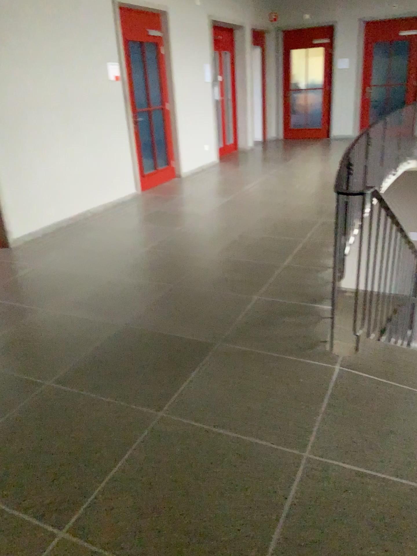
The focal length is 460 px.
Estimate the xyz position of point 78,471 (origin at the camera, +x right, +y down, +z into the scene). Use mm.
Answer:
(-517, 797, 1852)

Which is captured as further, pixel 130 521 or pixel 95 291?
pixel 95 291

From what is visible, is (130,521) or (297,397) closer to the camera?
(130,521)

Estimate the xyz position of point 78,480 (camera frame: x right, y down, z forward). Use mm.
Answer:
(-505, 813, 1809)

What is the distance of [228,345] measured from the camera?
269cm

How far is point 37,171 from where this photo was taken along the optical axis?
490 cm

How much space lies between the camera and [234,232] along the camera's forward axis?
466cm

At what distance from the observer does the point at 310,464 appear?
1.82m

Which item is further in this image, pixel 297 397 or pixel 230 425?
pixel 297 397

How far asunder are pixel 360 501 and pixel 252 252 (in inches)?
105

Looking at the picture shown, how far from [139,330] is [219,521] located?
4.78 feet

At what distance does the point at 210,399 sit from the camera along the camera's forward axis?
2.24 meters

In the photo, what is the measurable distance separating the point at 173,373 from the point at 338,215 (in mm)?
1606

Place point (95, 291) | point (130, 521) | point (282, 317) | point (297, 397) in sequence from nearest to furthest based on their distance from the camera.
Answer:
point (130, 521), point (297, 397), point (282, 317), point (95, 291)

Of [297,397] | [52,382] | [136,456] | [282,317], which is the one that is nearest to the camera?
[136,456]

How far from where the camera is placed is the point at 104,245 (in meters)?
4.49

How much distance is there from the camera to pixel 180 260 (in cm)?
402

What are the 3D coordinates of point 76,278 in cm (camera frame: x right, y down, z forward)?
(-107, 5, 377)

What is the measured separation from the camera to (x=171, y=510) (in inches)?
65.5

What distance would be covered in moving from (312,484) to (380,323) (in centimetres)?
136

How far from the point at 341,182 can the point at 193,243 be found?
162cm

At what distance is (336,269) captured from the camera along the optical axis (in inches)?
126

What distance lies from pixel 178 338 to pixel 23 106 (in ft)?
10.9
